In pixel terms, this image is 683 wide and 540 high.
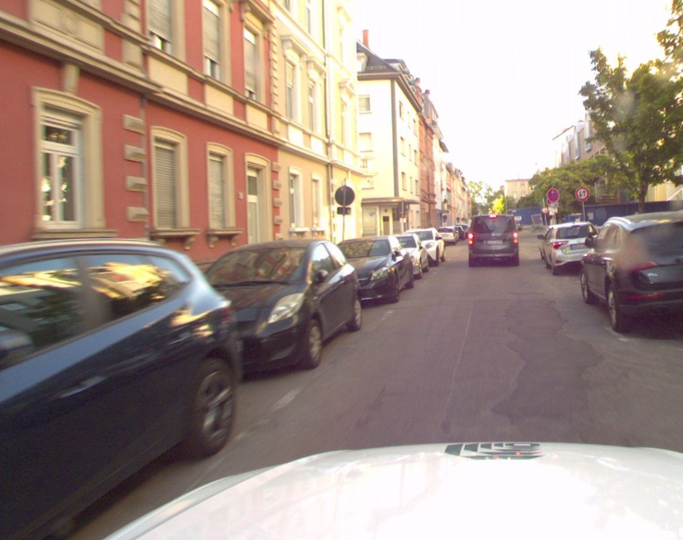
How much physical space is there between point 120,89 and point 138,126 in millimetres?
676

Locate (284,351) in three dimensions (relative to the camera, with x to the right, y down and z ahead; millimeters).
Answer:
(-535, 863, 6798)

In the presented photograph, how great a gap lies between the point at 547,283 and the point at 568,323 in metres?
5.77

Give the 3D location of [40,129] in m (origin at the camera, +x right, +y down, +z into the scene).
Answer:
(-4.08, -2.02, 9.45)

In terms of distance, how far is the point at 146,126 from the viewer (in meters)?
12.3

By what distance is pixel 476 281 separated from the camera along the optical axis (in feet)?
49.8

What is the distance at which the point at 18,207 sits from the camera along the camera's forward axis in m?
9.13

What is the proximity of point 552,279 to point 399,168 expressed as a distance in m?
29.2

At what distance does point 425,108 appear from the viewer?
204 ft

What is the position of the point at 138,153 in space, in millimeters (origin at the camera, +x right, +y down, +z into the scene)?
(-3469, -2120, 11618)

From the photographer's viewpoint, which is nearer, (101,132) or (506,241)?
(101,132)

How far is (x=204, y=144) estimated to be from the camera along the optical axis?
14398mm

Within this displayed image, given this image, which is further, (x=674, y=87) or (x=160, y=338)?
(x=674, y=87)

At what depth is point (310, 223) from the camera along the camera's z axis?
865 inches

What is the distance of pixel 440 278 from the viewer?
55.1 feet

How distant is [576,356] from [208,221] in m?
10.6

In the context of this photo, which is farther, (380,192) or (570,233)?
(380,192)

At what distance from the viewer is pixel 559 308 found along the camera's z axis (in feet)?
32.8

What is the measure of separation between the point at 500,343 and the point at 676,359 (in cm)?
220

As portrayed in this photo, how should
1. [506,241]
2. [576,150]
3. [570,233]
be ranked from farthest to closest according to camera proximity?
1. [576,150]
2. [506,241]
3. [570,233]

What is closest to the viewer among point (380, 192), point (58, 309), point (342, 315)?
point (58, 309)

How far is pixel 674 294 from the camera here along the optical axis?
694cm

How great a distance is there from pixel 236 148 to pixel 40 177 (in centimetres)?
703
